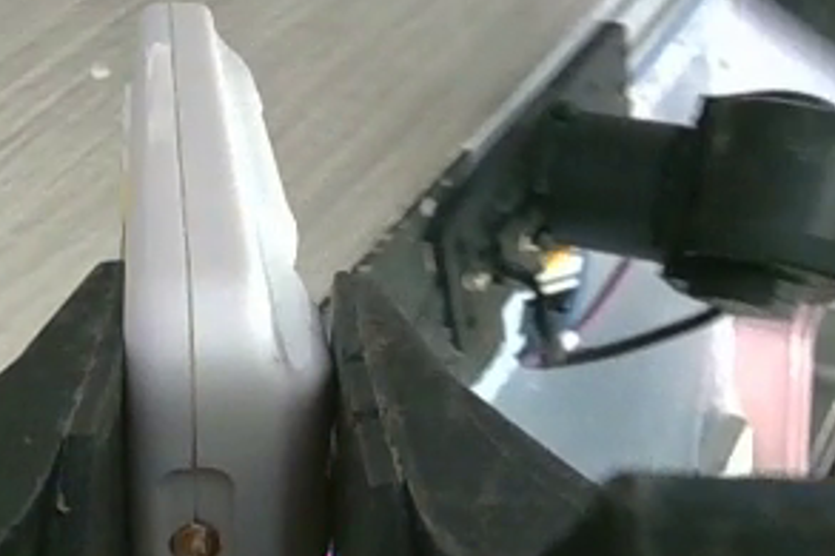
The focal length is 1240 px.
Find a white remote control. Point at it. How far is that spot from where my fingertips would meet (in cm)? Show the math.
Where the fingertips would meet: at (224, 292), depth ≈ 14.9 cm
White remote control: at (220, 315), depth ≈ 11.6 cm
Forward = object depth - fingertip depth = 11.6 - 14.9 = -3.3 cm
Right of the fingertips ≈ 0.0 cm
Down from the fingertips ≈ -0.2 cm
Distance = √(forward² + right² + down²) = √((-3.3)² + 0.0² + (-0.2)²) = 3.3 cm
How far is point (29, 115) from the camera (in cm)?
31.4
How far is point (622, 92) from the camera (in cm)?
63.7
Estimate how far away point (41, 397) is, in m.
0.10
